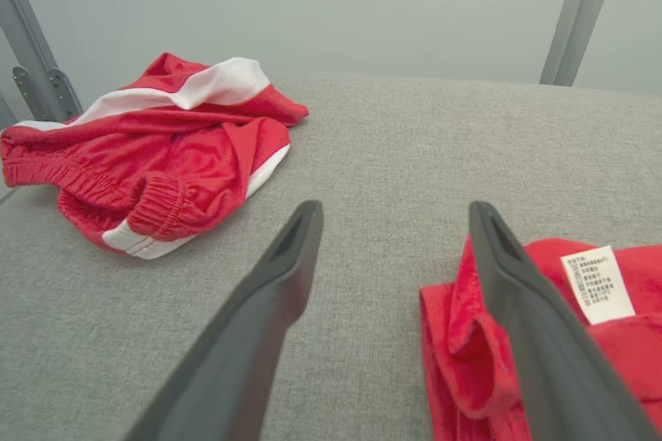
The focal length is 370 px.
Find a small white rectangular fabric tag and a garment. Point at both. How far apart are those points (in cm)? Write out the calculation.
Small white rectangular fabric tag: pixel (590, 266), depth ~ 16.4 cm
Garment: pixel (174, 146), depth ~ 26.3 cm
Offset in the image plane ~ 25.2 cm
Depth offset = 26.3 - 16.4 = 9.9 cm
Total distance = sqrt(offset in the image plane**2 + depth offset**2) = sqrt(25.2**2 + 9.9**2) = 27.1 cm
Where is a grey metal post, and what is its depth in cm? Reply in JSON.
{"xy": [40, 78], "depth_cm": 69.2}
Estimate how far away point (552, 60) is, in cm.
70.5
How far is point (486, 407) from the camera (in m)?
0.12
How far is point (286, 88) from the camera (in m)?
0.38
